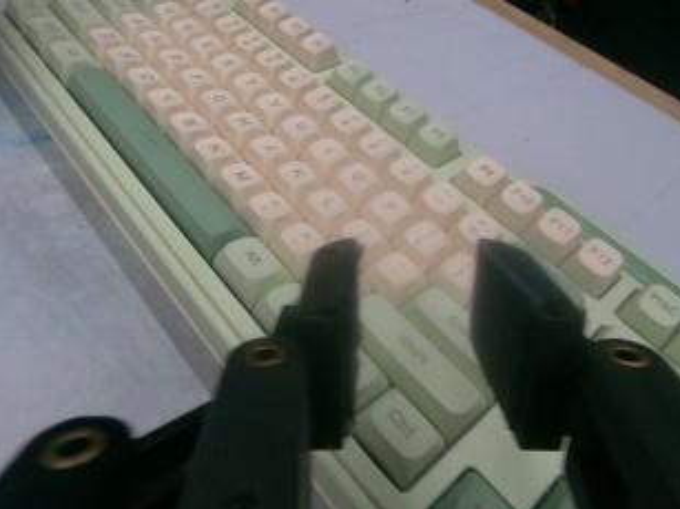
Q: How far should the jaws open to grab the Ctrl key at <397, 434>? Use cm. Just the number.
A: 2.1
Q: What's nearer the camera in this picture, the green space bar or the Ctrl key at <397, 434>?
A: Ctrl key
Q: I want to know how far the keyboard at <253, 149> is from the Ctrl key at <397, 434>. Use cm. Just the number.
A: 12.3
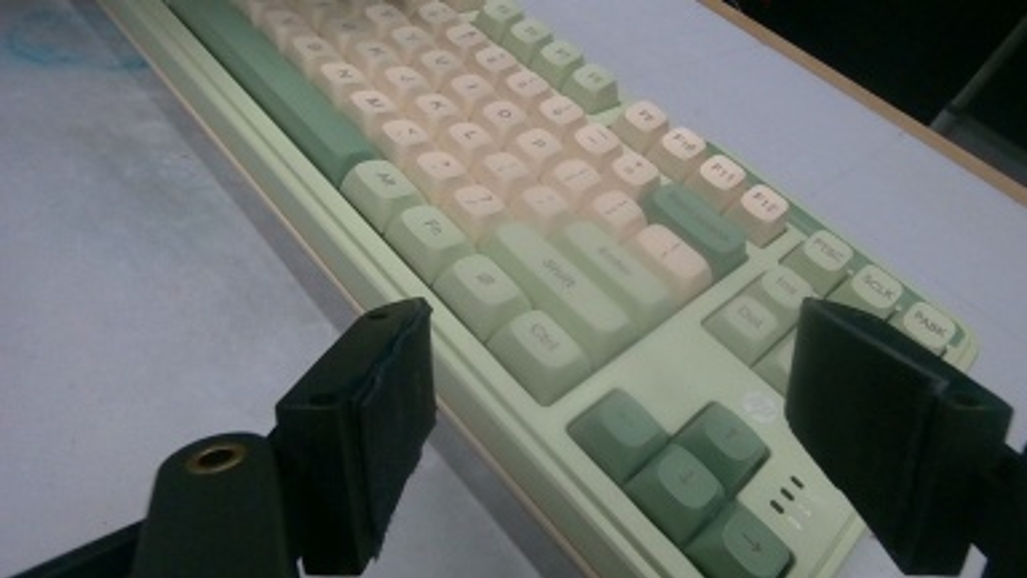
Q: What's nearer the camera in this picture, the Ctrl key at <533, 346> or the green space bar?
A: Ctrl key
Q: I want to know how far the Ctrl key at <533, 346> is from the green space bar at <300, 111>. Use cm. Just the number.
A: 11.1
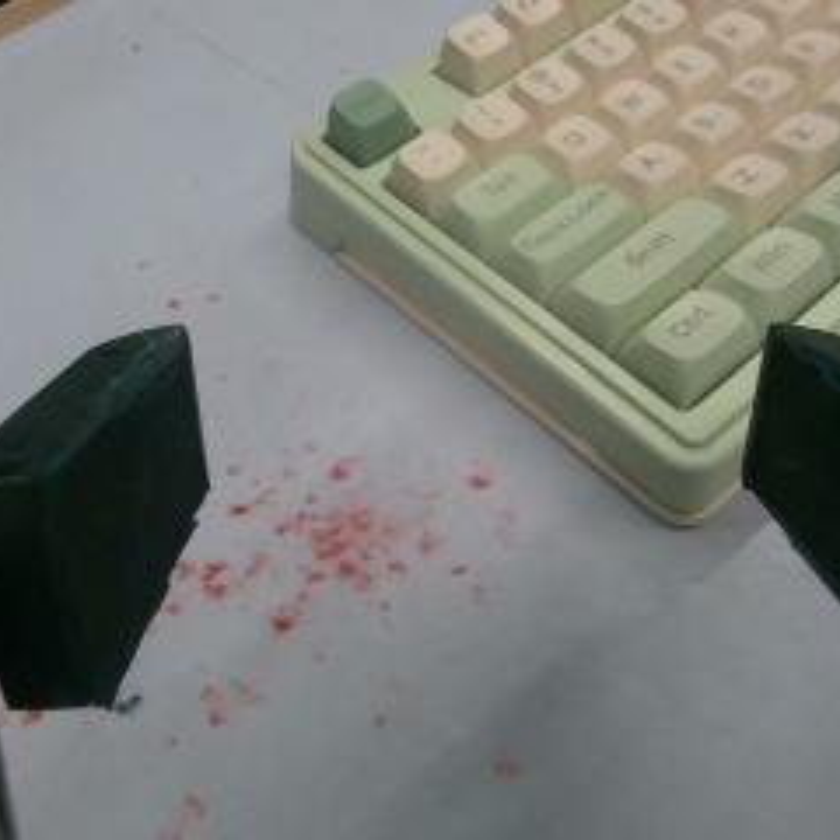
Q: What's nearer the camera in this picture, the keyboard or the Ctrl key at <691, 344>?
A: Ctrl key
Q: I want to know how far the Ctrl key at <691, 344> is from the keyboard at <652, 176>. Use cm. Just the number.
A: 4.8
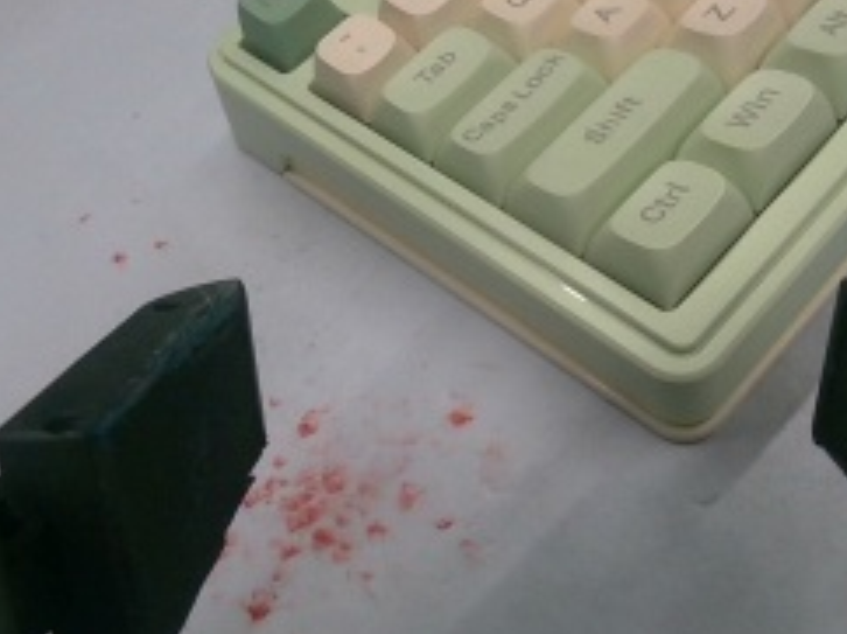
Q: I want to know how far the keyboard at <631, 134> is from the Ctrl key at <684, 218>. Use cm. Just the number.
A: 2.0
